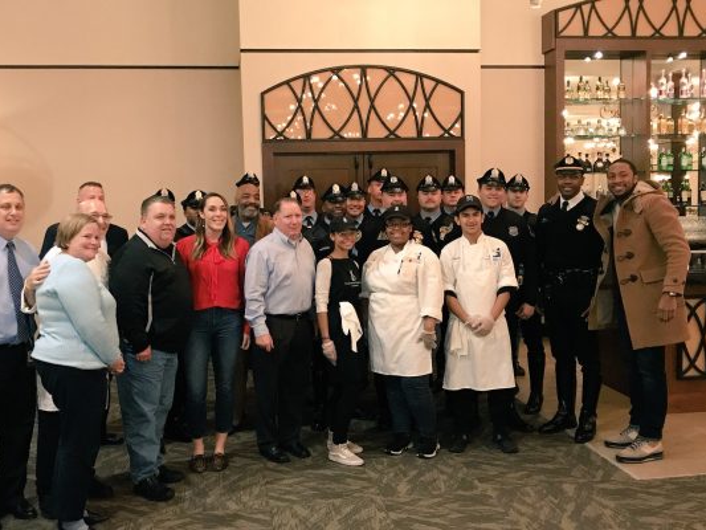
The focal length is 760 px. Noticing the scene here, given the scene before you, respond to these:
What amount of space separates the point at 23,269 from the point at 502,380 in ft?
8.63

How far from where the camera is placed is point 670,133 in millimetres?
7610

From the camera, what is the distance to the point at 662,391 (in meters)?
4.19

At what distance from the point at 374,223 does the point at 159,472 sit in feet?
6.89

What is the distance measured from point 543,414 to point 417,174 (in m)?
2.81

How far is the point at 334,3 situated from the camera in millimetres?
6822

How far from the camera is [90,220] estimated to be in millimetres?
3140

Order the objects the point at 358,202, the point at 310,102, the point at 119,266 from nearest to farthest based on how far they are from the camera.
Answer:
the point at 119,266 < the point at 358,202 < the point at 310,102

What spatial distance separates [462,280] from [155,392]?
1814 mm

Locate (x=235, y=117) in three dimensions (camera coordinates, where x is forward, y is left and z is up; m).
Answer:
(7.47, 1.16, 1.46)

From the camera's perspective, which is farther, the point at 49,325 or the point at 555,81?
the point at 555,81

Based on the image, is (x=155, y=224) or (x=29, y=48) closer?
(x=155, y=224)

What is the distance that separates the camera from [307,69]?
269 inches

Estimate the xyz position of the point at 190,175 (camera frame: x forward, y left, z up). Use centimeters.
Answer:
(743, 160, 88)

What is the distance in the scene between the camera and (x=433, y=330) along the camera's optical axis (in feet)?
13.8

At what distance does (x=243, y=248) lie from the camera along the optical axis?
4.22 meters

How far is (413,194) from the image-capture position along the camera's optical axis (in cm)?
720

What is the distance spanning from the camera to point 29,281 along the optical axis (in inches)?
125

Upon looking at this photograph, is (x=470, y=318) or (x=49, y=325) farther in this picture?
(x=470, y=318)

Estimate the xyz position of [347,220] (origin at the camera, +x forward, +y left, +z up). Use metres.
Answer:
(4.67, 0.03, 0.27)

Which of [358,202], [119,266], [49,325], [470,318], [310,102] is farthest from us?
[310,102]

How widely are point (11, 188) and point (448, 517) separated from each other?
98.2 inches

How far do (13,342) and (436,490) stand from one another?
2.15m
